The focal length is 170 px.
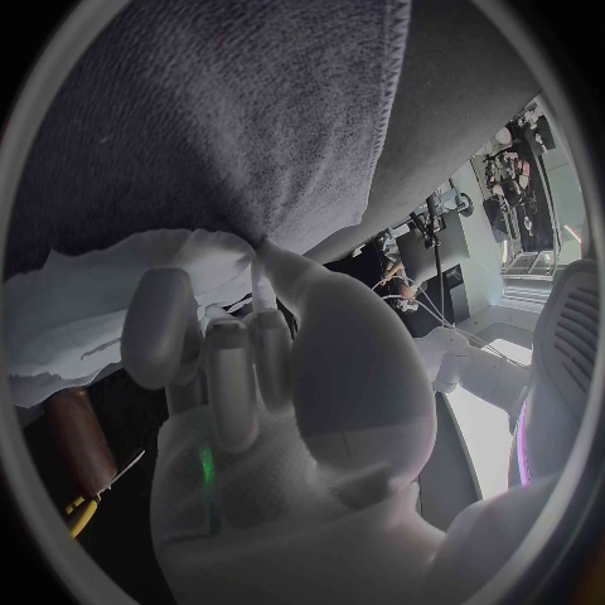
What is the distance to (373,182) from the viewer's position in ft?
0.380

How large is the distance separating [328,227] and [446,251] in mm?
1211

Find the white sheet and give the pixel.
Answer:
(101,296)

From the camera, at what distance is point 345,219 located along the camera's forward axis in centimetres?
16.8

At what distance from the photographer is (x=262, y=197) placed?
71 millimetres

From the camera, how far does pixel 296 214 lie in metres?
0.106

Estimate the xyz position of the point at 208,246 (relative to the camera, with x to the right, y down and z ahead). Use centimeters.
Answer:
(-4.8, -2.4, 8.3)

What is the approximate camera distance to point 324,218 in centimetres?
13.7

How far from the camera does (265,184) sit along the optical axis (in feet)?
0.207

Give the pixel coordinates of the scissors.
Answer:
[81, 511]

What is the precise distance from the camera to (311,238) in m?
0.183

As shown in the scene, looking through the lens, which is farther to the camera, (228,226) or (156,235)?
(228,226)

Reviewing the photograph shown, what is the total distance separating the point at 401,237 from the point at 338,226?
115.9 centimetres

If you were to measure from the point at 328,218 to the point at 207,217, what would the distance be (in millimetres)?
108

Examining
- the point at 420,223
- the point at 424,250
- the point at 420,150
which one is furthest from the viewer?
the point at 424,250

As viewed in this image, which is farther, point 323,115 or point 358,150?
point 358,150

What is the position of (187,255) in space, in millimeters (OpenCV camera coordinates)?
(-58, -20, 76)

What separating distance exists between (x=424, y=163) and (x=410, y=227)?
3.827ft

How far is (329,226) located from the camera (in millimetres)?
164
